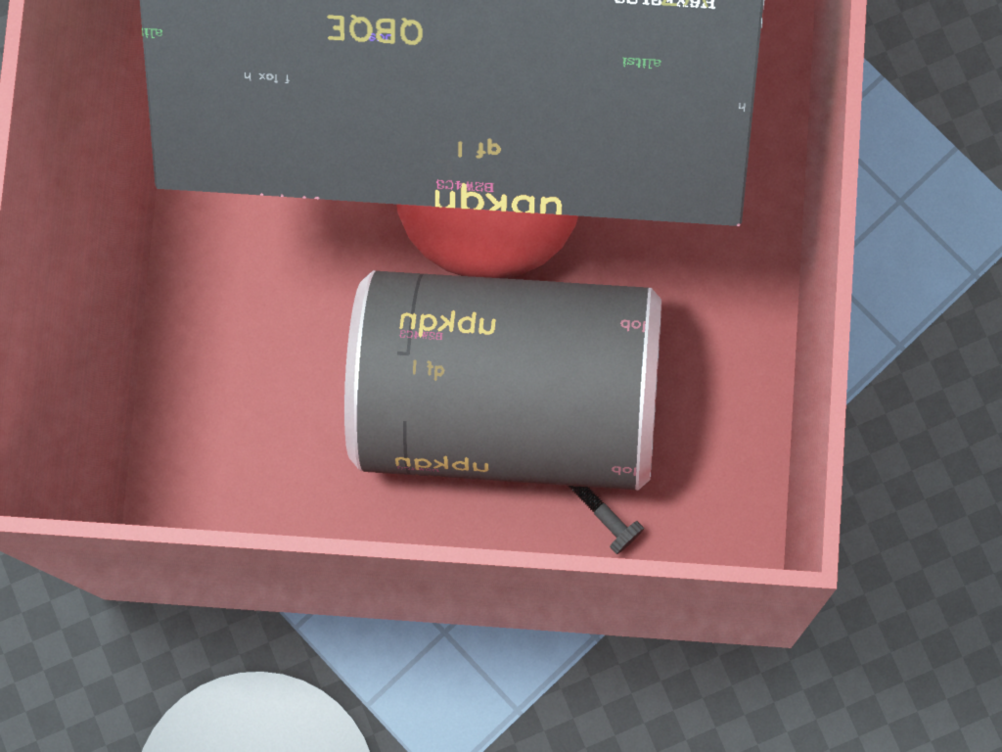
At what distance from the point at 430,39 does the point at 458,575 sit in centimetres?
16.2

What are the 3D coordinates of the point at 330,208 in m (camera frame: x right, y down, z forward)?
(-0.066, -0.065, 0.979)

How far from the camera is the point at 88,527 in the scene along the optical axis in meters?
0.740

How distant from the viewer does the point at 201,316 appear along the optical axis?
3.194 ft

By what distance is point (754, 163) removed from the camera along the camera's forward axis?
973 millimetres

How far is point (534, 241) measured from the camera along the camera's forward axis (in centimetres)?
91.5

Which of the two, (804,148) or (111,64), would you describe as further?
(804,148)

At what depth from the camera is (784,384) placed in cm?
95.6

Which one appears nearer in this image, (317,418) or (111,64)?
(111,64)

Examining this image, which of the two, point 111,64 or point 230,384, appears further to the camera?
point 230,384

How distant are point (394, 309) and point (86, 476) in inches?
4.90

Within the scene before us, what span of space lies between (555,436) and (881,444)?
139 mm

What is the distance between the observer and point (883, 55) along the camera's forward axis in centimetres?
98.1

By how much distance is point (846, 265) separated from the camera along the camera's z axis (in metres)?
0.742

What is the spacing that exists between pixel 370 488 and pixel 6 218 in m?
0.234

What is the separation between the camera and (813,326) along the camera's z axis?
2.783ft

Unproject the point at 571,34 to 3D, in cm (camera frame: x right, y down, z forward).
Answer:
(2.1, -10.2, 75.2)

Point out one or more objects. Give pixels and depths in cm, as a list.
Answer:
- can [502,379]: 88.8 cm
